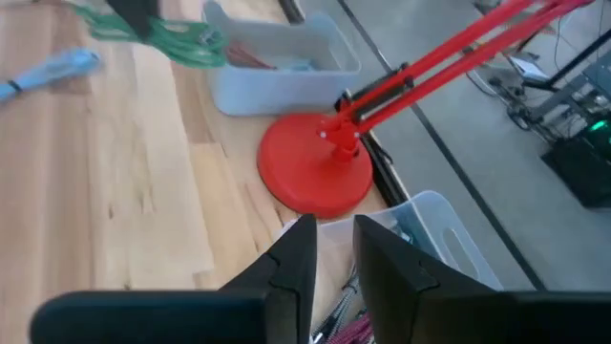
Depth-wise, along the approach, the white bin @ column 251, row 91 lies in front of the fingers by 29 centimetres.
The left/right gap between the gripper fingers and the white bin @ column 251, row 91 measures 8 centimetres left.
